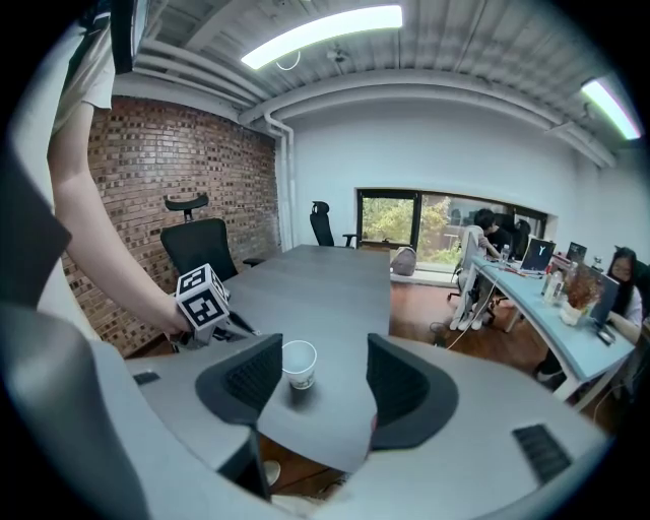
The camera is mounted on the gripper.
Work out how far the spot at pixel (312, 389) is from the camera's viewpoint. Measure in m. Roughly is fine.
approximately 0.26 m
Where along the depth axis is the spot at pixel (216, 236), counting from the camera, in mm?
approximately 1015 mm
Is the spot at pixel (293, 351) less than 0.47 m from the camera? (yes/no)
yes
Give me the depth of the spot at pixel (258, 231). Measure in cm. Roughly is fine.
approximately 208 cm
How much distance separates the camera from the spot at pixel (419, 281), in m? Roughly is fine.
approximately 1.99 m
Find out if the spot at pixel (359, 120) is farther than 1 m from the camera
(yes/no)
yes
